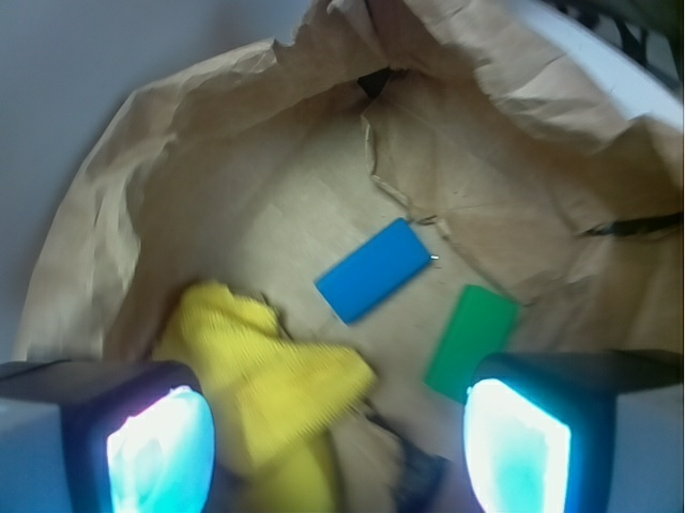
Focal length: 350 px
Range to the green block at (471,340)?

Approximately 184 mm.

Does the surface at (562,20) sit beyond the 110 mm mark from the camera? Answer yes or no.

Yes.

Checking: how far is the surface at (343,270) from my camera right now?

Approximately 192 mm.

